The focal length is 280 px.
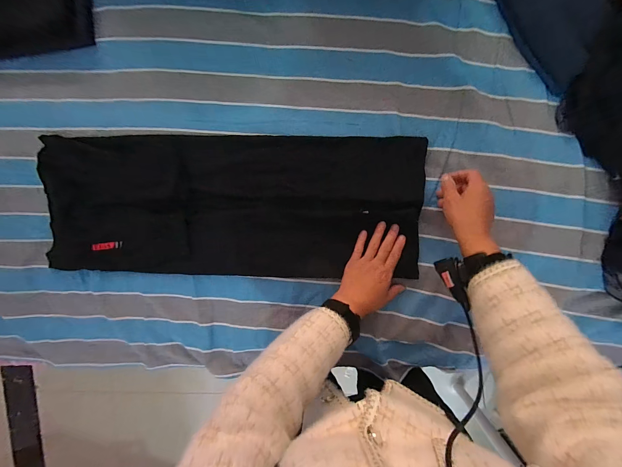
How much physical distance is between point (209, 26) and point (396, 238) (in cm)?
53.8

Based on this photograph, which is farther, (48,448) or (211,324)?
(48,448)

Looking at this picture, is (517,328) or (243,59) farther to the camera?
(243,59)

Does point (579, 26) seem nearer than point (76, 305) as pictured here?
Yes

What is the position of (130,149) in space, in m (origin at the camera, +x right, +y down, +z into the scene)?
(-0.338, -0.157, 0.517)

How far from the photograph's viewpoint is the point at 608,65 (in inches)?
17.25

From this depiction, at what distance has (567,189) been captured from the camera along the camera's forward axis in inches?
19.36

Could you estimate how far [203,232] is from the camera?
1.735 ft

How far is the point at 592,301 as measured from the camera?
1.662 feet

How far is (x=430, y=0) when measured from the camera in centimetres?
48.5

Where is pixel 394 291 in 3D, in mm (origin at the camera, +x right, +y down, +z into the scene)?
(159, 110, 527)

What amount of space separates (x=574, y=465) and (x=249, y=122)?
0.585 meters

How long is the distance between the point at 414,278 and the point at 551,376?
0.779 feet

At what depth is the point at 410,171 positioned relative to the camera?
1.644ft

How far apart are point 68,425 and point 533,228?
2.015 meters

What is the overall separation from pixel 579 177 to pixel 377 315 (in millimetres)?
432

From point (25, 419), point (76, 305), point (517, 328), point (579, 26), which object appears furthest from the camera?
point (25, 419)

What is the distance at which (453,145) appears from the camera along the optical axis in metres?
0.500

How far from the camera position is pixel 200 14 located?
1.746 feet

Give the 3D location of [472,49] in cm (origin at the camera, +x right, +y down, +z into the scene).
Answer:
(28.4, -32.4, 48.7)

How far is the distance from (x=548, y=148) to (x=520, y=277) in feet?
0.958

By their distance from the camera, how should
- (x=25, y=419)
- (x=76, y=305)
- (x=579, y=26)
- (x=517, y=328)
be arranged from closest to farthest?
(x=517, y=328)
(x=579, y=26)
(x=76, y=305)
(x=25, y=419)

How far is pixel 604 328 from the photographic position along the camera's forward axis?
0.539m
